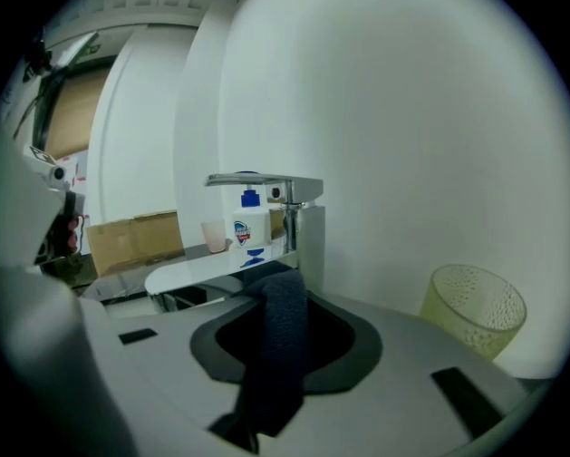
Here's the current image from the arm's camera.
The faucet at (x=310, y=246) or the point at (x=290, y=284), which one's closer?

The point at (x=290, y=284).

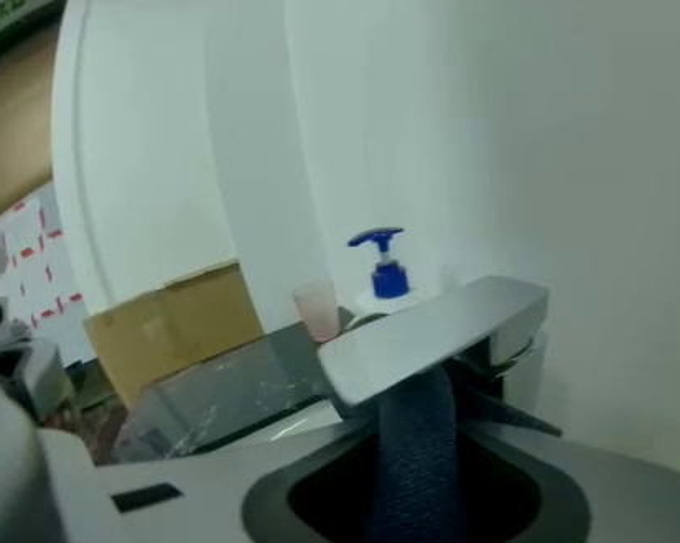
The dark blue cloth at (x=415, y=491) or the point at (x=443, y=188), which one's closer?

The dark blue cloth at (x=415, y=491).

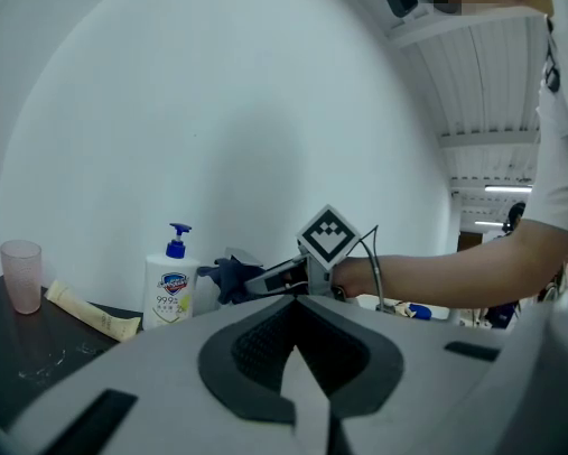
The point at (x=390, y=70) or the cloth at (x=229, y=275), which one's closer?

The cloth at (x=229, y=275).

